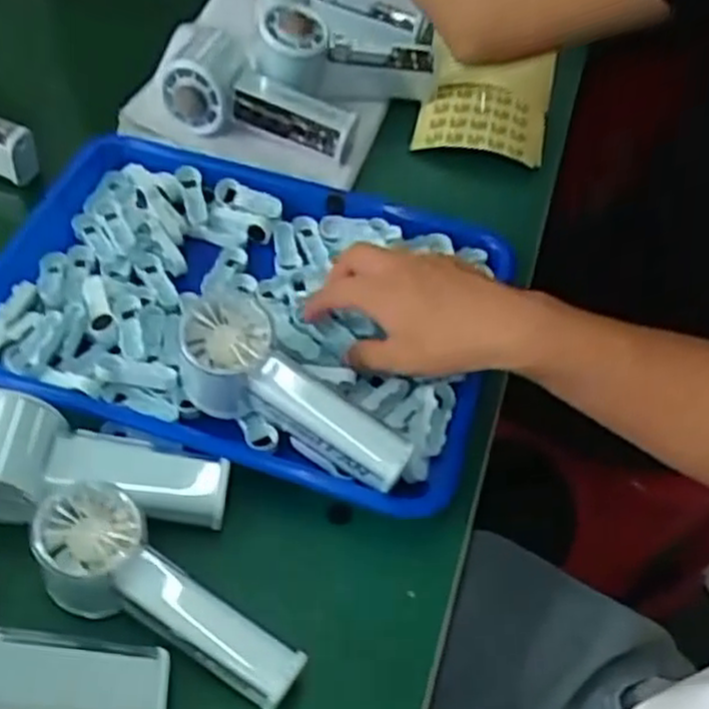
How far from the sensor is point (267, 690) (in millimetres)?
331

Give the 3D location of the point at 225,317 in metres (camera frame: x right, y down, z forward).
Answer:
(-0.077, -0.018, 0.443)

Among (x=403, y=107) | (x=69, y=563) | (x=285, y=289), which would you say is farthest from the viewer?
(x=403, y=107)

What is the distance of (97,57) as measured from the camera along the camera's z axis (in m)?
0.93

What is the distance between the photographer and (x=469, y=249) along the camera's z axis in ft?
1.87

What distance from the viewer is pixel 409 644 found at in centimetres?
38.8

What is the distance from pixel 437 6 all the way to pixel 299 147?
0.505 ft

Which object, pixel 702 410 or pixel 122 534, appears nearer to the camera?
pixel 122 534

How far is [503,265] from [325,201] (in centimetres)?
13.6

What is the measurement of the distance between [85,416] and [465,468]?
0.23 metres

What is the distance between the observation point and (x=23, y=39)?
91.0 cm

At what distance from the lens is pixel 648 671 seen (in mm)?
473

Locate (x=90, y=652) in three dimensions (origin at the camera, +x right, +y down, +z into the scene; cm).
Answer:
(-12.6, 14.1, 32.2)

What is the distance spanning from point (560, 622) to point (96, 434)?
0.32 m

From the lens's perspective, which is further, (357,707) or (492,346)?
(492,346)

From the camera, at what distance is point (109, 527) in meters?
0.35

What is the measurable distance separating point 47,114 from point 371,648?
0.89 m

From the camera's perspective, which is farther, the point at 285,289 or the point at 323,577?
the point at 285,289

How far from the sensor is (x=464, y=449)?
0.45m

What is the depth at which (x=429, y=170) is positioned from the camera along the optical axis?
0.67 meters

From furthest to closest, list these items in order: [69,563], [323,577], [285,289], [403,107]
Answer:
[403,107] > [285,289] > [323,577] > [69,563]

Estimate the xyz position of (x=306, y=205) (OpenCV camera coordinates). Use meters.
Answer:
(-0.039, -0.103, 0.582)

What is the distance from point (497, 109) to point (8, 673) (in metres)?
0.60
